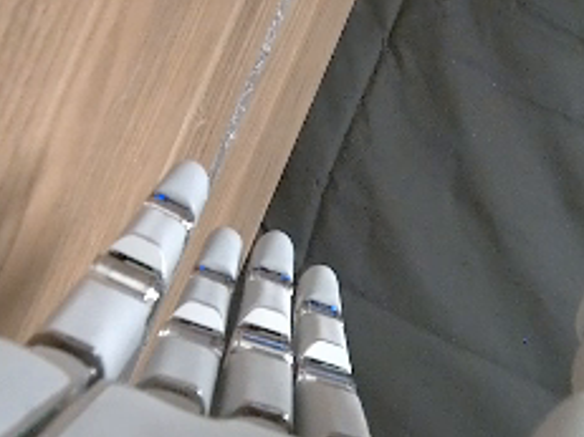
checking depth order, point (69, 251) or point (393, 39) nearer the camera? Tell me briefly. Point (69, 251), it seems.
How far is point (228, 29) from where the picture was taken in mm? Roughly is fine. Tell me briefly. About 325 millimetres.
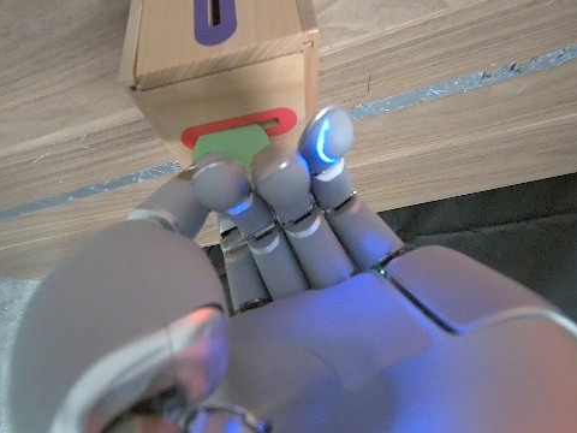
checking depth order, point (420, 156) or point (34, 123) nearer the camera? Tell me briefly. Point (34, 123), it seems.
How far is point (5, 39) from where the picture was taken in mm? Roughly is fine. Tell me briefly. About 157 millimetres.
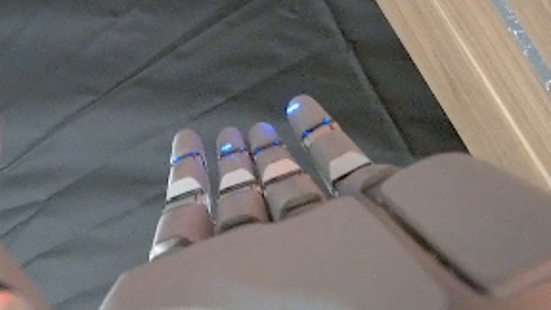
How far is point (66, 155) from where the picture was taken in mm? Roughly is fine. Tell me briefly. About 653 millimetres.
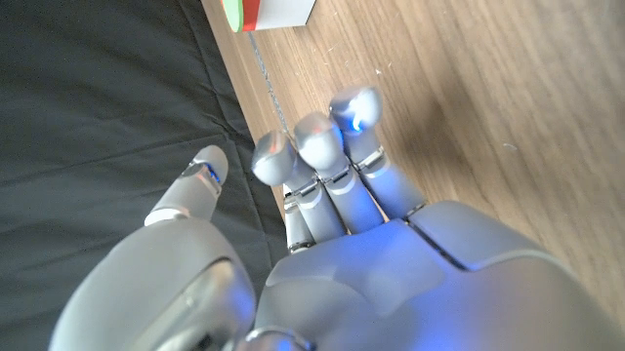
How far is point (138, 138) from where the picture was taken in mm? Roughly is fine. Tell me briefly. About 538 millimetres.
